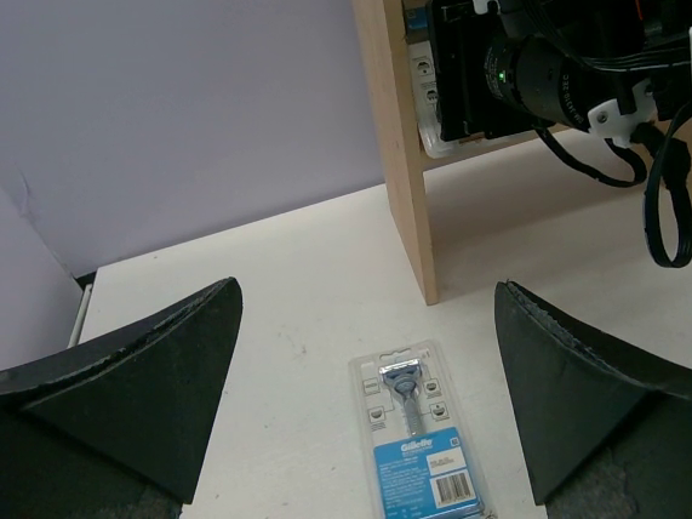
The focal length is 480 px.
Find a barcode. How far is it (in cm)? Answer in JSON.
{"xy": [451, 489], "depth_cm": 40.1}
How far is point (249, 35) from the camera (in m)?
0.597
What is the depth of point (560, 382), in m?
0.094
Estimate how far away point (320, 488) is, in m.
0.438
